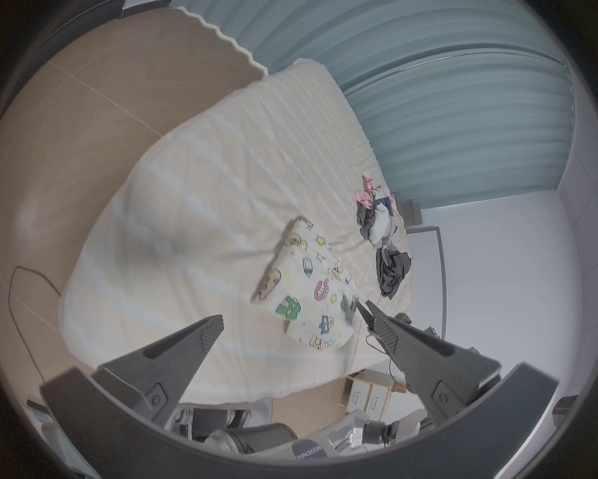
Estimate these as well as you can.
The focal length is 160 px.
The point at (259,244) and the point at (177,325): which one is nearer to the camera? the point at (177,325)
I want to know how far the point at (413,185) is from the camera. 159.2 centimeters
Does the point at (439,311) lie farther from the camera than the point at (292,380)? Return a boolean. true
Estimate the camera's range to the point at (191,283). 18.2 centimeters
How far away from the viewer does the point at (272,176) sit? 32.0 centimeters
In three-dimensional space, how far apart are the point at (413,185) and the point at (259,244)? 202.7 centimeters
